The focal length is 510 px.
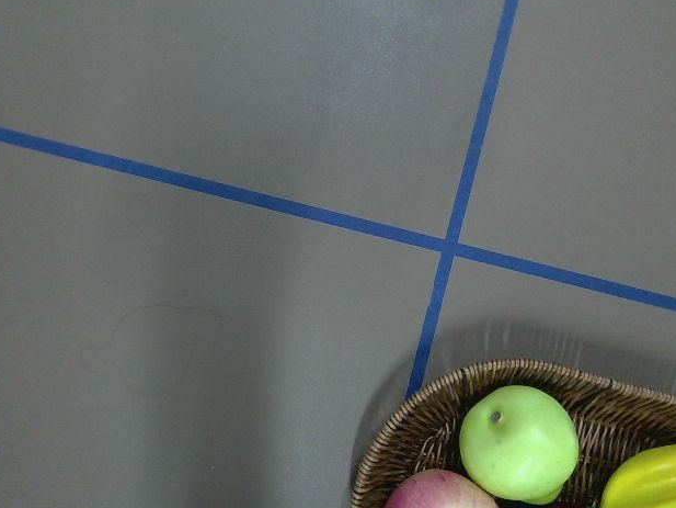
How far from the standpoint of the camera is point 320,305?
0.384 m

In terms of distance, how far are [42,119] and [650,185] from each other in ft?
1.525

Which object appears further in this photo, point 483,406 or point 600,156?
point 600,156

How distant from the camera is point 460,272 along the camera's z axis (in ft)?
1.271

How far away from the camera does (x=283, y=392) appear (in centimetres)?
38.3

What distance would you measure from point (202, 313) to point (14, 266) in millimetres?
142

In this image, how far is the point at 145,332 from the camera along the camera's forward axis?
37.8 cm

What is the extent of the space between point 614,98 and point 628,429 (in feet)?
0.829

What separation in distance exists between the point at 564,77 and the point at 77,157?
1.227ft

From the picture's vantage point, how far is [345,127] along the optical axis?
1.254 ft

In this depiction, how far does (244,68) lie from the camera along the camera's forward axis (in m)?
0.378

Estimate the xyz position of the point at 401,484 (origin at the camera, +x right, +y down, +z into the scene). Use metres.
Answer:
(0.045, 0.161, 0.355)

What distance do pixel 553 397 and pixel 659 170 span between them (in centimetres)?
19.4

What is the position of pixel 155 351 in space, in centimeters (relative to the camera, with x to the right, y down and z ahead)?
(-13.7, 7.3, 37.9)

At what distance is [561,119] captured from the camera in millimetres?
389

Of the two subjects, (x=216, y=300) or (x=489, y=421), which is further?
(x=216, y=300)

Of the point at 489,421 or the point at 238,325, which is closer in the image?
the point at 489,421

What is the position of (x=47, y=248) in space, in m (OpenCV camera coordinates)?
(-0.216, -0.004, 0.375)

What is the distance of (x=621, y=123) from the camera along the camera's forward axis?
0.390 meters

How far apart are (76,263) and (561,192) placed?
14.62 inches

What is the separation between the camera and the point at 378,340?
0.386m
